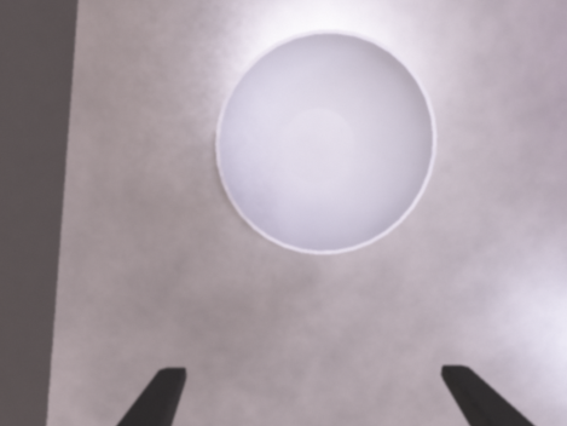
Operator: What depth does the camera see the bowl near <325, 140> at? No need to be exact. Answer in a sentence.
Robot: The photo places the bowl near <325, 140> at a depth of 0.34m.
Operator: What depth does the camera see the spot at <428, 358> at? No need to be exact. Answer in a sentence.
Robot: The photo places the spot at <428, 358> at a depth of 0.40m.
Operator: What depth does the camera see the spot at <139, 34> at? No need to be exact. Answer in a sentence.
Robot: The photo places the spot at <139, 34> at a depth of 0.32m.
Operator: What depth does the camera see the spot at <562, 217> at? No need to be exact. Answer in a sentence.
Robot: The photo places the spot at <562, 217> at a depth of 0.37m.
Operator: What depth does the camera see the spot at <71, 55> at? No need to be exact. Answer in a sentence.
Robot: The photo places the spot at <71, 55> at a depth of 1.15m.
